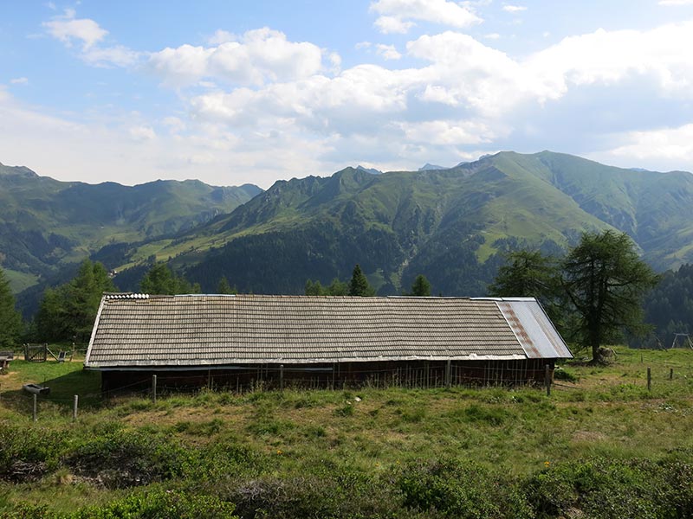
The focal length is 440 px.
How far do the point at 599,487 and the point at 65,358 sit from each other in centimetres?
3608

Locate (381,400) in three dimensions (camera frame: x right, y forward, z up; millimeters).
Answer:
(1540, 19266, -6219)

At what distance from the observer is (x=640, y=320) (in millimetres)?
41031

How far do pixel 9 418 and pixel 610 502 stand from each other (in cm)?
1968

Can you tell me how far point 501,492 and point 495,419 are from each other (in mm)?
8021

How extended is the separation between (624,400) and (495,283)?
32.6 m

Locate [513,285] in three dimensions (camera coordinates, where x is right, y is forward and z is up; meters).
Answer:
(18.57, 48.88, -2.85)

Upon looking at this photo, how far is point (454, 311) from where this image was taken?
27797 mm

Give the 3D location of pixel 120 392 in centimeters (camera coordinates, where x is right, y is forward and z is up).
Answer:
(-1055, 2052, -622)

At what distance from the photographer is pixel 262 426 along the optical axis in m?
15.0

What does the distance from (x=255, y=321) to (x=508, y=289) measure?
34088 millimetres

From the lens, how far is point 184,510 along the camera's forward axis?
7.36 m

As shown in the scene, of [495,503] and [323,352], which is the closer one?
[495,503]

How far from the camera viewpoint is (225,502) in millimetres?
8023

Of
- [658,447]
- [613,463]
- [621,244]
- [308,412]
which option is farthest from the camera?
[621,244]

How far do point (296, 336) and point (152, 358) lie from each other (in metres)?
7.13

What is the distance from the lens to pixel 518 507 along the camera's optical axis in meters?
8.52

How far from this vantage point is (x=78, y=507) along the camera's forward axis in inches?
324

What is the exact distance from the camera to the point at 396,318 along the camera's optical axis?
26.4 m

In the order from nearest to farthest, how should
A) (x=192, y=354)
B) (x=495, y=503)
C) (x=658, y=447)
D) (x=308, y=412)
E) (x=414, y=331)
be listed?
(x=495, y=503), (x=658, y=447), (x=308, y=412), (x=192, y=354), (x=414, y=331)

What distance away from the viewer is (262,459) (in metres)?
11.5

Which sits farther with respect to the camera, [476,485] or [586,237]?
[586,237]

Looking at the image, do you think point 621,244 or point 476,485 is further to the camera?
point 621,244
